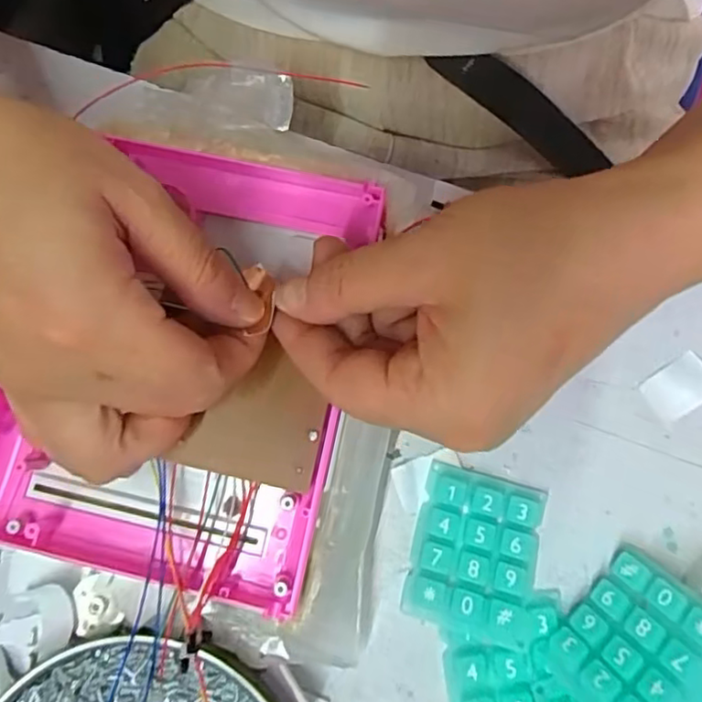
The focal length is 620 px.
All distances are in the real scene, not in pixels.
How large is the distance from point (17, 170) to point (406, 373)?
0.403 ft

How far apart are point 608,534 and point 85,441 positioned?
0.210 metres

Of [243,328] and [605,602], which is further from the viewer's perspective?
[605,602]

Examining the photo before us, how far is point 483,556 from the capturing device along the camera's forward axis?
26.9 centimetres

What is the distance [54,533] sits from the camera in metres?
0.250

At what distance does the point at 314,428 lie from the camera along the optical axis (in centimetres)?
24.5

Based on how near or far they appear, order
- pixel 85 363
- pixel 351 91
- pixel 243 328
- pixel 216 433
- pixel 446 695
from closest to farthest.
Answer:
pixel 85 363
pixel 243 328
pixel 216 433
pixel 446 695
pixel 351 91

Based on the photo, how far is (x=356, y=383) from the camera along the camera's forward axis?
196mm

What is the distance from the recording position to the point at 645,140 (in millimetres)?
364

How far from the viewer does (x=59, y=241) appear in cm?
16.2

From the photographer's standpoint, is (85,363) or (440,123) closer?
(85,363)

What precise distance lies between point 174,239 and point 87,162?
0.034 meters

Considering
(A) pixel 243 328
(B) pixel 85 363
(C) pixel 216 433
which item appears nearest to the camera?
(B) pixel 85 363

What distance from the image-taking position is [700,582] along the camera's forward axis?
0.272 m

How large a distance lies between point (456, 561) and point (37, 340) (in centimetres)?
18.4

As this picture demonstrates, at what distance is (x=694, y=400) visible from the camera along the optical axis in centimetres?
27.5

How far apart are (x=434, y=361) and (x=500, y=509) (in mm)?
115

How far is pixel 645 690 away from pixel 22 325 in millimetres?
237

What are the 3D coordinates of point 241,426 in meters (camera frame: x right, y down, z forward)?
(-0.042, 0.027, 0.247)

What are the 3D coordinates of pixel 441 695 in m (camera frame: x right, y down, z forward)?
(0.036, 0.133, 0.272)

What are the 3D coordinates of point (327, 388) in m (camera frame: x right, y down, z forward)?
(-0.008, 0.011, 0.203)

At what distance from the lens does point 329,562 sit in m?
0.246
